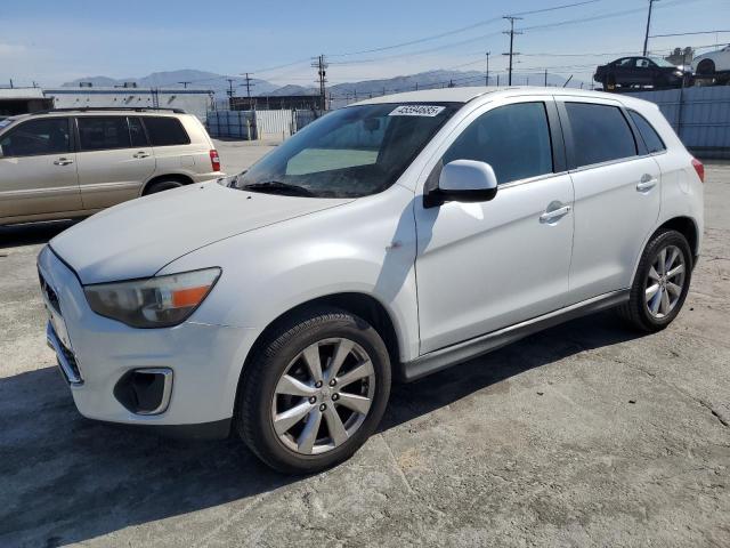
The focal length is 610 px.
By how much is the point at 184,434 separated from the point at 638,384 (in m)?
2.68

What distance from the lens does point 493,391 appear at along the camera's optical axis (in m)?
3.67

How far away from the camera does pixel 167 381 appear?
246 cm

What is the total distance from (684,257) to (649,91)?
2236 centimetres

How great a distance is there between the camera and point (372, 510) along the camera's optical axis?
260 centimetres

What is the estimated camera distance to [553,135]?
3.66 m

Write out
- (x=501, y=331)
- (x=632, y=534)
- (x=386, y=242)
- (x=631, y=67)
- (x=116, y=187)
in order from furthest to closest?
(x=631, y=67) → (x=116, y=187) → (x=501, y=331) → (x=386, y=242) → (x=632, y=534)

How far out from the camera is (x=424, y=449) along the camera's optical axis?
10.0ft

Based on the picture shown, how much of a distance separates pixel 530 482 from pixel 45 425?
257cm

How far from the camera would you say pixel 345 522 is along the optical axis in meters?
2.54

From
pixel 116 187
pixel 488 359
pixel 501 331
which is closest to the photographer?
pixel 501 331

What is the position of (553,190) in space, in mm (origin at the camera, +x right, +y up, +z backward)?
(1078, 479, -3510)

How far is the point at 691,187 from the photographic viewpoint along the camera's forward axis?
442 cm

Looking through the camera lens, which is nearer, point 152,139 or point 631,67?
point 152,139

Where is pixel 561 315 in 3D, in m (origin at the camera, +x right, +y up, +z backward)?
(1.19, -0.25, -3.72)

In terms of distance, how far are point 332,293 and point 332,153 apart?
1.20 meters

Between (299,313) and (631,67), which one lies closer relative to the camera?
(299,313)

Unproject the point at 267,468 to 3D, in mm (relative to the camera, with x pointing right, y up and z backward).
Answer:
(-465, -927, -2932)

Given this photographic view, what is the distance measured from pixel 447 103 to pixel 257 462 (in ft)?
7.05

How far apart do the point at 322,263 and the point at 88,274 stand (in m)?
0.98

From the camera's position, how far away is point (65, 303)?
2.62 m

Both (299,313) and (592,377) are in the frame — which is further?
(592,377)

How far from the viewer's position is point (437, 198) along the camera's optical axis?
3.00 metres
